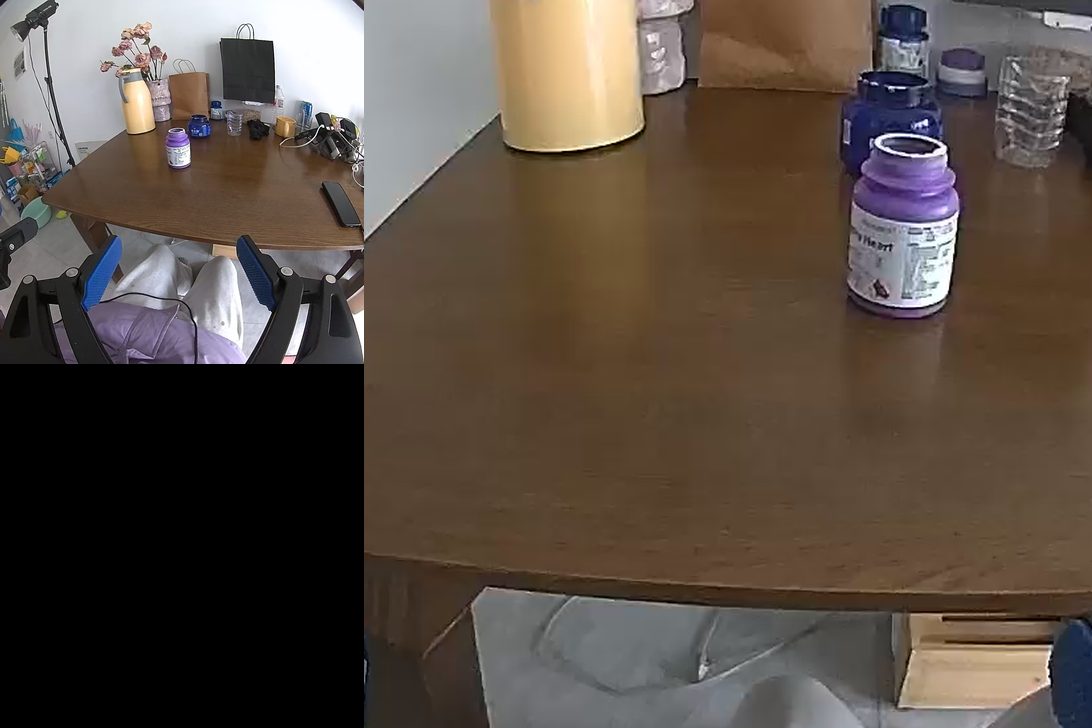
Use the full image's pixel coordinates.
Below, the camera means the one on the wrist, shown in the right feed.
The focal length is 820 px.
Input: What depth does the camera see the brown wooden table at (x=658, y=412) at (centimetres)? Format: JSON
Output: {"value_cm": 40.9}
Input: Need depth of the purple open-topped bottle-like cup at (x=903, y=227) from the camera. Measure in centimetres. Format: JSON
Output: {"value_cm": 44.6}
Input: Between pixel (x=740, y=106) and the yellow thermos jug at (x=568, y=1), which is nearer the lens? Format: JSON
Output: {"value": "yellow thermos jug at (x=568, y=1)"}
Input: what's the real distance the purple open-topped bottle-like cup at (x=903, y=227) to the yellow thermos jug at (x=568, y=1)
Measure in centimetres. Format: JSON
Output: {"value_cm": 40.3}
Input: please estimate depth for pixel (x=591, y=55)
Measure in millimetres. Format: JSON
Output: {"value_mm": 698}
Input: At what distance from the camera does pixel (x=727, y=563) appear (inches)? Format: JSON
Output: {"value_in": 12.8}
